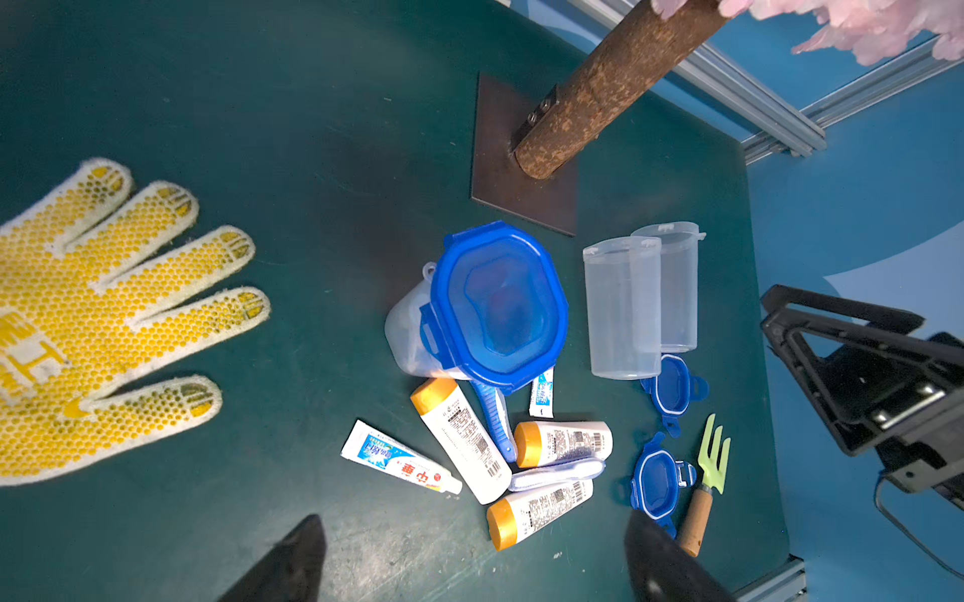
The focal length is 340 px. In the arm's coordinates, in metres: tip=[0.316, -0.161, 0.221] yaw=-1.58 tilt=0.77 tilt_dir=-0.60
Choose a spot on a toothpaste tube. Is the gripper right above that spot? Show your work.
Toothpaste tube: at (369, 448)
Where the gripper would land: (355, 429)
Offset right in the picture ≈ 0.012 m
Offset up in the picture ≈ -0.015 m
Picture right, in the arm's axes = (cos(yaw), sin(yaw)) = (cos(-1.58), sin(-1.58)) = (-0.009, -1.000)
Picture up, in the arm's axes = (-sin(yaw), cos(yaw)) = (1.000, -0.009)
Move = offset right × picture right + offset up × picture up = 0.012 × (-0.009, -1.000) + (-0.015) × (1.000, -0.009) = (-0.015, -0.012) m
Target = tip + move = (0.316, -0.161) + (-0.015, -0.012) = (0.301, -0.173) m
Length of the move = √((-0.015)² + (-0.012)²) = 0.019 m
Lined up (within 0.02 m)? 0.019 < 0.02, so yes
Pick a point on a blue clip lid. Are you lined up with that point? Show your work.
Blue clip lid: at (497, 312)
Where the gripper would land: (355, 429)
Offset right in the picture ≈ 0.054 m
Offset up in the picture ≈ 0.072 m
Picture right, in the arm's axes = (cos(yaw), sin(yaw)) = (cos(-1.58), sin(-1.58)) = (-0.009, -1.000)
Picture up, in the arm's axes = (-sin(yaw), cos(yaw)) = (1.000, -0.009)
Move = offset right × picture right + offset up × picture up = 0.054 × (-0.009, -1.000) + 0.072 × (1.000, -0.009) = (0.072, -0.055) m
Target = tip + move = (0.316, -0.161) + (0.072, -0.055) = (0.388, -0.216) m
Length of the move = √(0.072² + (-0.055)²) = 0.091 m
Lined up (within 0.02 m)? 0.091 ≥ 0.02, so no
